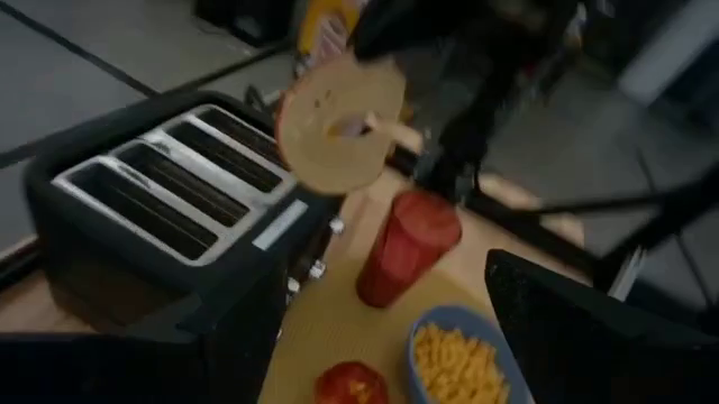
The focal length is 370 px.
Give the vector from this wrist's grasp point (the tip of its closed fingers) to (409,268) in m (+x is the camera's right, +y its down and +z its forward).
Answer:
(0.045, 0.055, 0.312)

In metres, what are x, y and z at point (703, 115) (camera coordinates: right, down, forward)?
(4.557, -1.203, 4.799)

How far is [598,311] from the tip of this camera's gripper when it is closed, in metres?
0.054

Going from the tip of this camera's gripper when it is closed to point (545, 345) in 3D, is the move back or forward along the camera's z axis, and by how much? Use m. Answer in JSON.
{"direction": "back", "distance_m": 0.029}

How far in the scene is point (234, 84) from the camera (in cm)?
232.9

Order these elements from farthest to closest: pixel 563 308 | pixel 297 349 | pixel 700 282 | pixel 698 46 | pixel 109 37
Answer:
pixel 698 46 > pixel 700 282 > pixel 109 37 > pixel 297 349 > pixel 563 308

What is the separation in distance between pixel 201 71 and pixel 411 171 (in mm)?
2079

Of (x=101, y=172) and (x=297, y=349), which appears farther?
(x=297, y=349)

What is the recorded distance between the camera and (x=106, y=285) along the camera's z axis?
0.296m

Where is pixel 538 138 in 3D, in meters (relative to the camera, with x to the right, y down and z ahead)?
(1.698, -0.640, 3.475)

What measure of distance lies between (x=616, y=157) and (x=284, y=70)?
3.536 meters

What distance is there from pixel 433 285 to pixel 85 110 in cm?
194.3

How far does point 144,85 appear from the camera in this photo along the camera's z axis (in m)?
2.008

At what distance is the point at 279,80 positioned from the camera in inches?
101.37

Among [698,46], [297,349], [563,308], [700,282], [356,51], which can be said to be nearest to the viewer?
[563,308]

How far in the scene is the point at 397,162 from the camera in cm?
75.6

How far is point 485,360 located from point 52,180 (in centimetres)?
46.8

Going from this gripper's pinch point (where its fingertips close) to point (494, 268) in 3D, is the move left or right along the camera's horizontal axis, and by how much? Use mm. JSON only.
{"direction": "right", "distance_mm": 28}

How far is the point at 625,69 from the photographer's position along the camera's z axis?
16.211 ft

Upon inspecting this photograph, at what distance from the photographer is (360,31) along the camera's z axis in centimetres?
23.2

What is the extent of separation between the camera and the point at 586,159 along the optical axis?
3.532 m

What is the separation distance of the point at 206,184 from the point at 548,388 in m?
0.329

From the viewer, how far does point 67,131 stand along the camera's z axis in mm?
1601

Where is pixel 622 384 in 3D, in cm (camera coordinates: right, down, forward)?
(4.4, 3.0, 6.0)

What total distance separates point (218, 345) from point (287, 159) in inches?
7.09

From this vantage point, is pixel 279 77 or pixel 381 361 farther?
pixel 279 77

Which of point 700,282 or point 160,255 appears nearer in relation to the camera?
point 160,255
